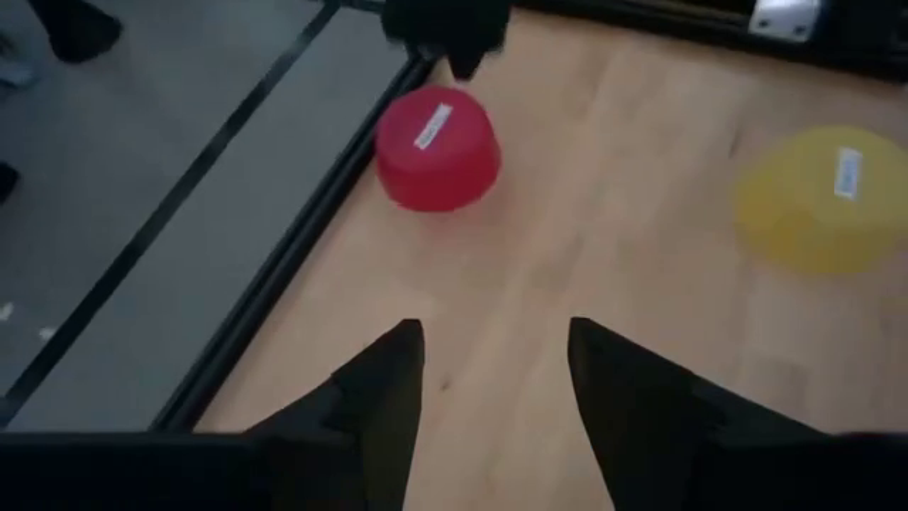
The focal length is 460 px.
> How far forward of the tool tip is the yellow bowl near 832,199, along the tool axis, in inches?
8.8in
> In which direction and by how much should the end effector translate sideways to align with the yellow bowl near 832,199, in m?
0.256m right
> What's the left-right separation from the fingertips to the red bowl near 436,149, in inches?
1.1in left
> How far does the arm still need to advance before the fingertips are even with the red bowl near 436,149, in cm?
30.1cm
